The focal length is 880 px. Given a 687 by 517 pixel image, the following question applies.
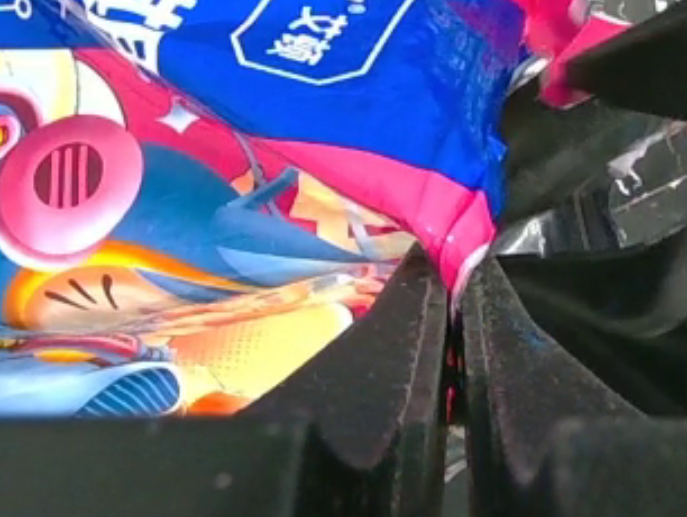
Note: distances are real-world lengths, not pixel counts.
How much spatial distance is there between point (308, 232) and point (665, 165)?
0.389 metres

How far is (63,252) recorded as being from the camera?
0.576 feet

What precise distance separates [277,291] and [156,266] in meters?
0.025

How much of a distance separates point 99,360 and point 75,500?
0.450 ft

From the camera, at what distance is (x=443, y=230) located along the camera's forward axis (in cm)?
12.3

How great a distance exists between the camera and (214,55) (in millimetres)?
147

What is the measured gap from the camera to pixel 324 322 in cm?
16.0

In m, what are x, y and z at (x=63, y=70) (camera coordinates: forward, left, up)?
(0.182, 0.056, 0.038)

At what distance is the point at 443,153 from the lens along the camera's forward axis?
129mm

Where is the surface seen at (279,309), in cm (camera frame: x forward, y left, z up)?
(16.2, 1.1, -0.9)

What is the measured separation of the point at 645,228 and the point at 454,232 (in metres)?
0.419

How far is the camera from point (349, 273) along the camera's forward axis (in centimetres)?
16.2

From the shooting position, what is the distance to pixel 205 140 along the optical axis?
6.80 inches

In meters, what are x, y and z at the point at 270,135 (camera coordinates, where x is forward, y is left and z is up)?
(0.138, 0.011, 0.019)

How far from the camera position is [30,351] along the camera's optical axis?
174mm

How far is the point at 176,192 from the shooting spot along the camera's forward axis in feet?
0.567

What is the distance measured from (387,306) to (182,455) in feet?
0.265

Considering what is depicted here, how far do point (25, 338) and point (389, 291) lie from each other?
0.272 ft
